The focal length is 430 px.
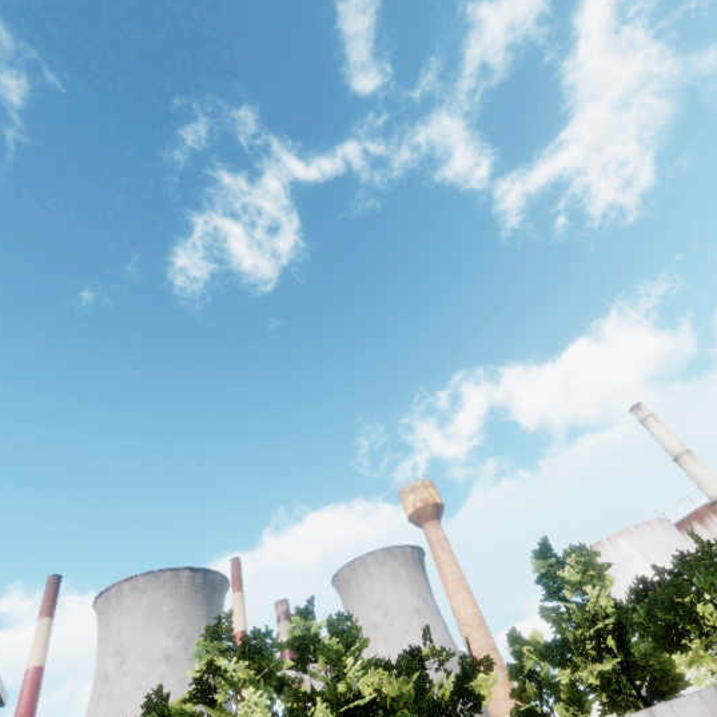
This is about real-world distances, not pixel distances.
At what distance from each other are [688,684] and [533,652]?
8456mm

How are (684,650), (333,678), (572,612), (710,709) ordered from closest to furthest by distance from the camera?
1. (710,709)
2. (684,650)
3. (333,678)
4. (572,612)

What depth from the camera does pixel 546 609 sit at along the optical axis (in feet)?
68.0

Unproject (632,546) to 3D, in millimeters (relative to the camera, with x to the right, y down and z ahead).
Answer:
(30083, 20952, 45165)

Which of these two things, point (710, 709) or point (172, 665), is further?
point (172, 665)

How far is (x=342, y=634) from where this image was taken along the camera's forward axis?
765 inches

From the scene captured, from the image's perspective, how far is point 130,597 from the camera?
247 feet

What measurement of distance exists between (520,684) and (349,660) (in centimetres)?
1172

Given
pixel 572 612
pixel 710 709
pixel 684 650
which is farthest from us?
pixel 572 612

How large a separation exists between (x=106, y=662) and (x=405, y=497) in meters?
57.7

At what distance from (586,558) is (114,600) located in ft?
280

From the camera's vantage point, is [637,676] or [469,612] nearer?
[637,676]

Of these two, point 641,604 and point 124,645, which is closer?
point 641,604

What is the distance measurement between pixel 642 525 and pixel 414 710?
3893 centimetres

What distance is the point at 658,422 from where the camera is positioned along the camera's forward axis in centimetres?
4294

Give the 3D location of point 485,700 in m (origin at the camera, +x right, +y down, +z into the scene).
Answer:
(6.42, 17.36, 20.44)

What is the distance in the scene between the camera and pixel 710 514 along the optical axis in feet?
227

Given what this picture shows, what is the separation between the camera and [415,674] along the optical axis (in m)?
21.7

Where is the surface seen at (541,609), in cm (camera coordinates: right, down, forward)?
(930, 1286, 2076)

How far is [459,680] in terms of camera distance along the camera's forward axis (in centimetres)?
2243

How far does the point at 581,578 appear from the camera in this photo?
19.9 metres

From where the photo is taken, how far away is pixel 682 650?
16.2 m

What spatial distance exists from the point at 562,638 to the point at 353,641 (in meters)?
9.74
